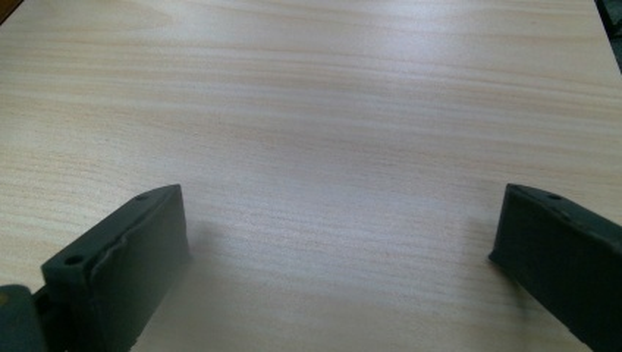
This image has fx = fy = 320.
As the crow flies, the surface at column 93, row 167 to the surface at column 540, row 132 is 164 mm.
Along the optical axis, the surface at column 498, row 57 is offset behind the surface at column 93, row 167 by 23 mm.
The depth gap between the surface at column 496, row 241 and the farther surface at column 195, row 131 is 21 mm.
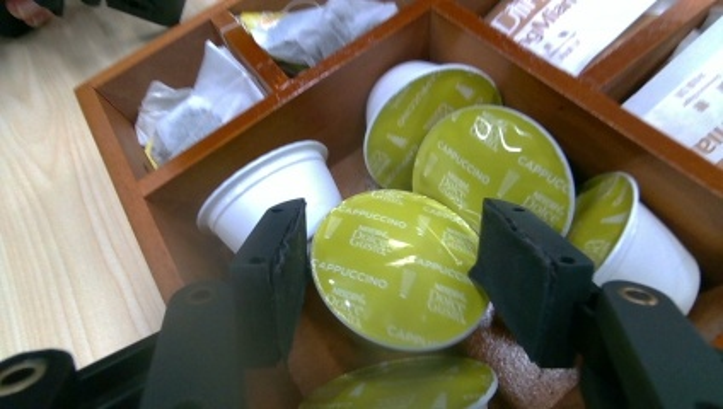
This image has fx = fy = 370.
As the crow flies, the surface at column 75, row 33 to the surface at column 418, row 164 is 271 mm.
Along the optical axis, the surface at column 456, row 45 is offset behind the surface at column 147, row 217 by 22 mm.
